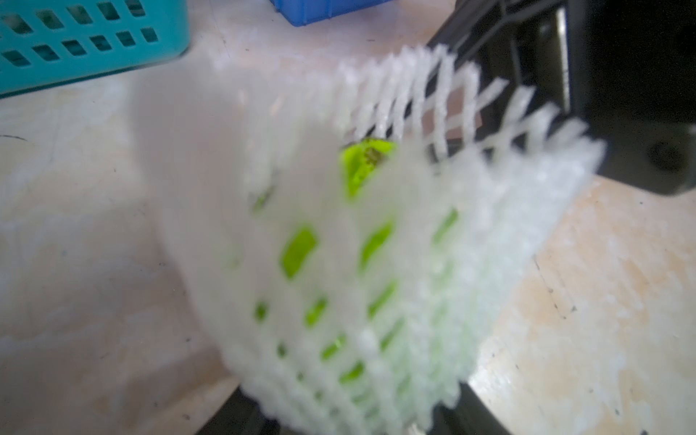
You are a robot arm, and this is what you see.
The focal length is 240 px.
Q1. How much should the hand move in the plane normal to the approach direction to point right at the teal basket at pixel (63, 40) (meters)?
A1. left 0.130, up 0.104

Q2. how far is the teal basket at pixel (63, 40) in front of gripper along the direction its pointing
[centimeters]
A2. 6.9

